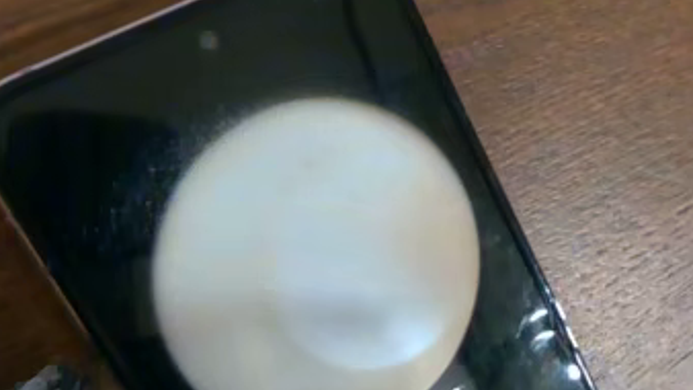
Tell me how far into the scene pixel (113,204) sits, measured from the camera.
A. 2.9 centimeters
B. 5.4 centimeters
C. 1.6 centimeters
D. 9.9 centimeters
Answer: D.
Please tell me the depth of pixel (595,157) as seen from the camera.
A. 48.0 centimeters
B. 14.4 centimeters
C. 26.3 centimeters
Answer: B.
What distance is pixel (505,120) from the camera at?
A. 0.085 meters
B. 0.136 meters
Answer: B.
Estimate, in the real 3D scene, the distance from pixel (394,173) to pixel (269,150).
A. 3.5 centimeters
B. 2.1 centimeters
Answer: B.
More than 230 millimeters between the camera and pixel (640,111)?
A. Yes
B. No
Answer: B.
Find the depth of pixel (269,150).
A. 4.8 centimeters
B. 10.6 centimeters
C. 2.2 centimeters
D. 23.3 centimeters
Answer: B.
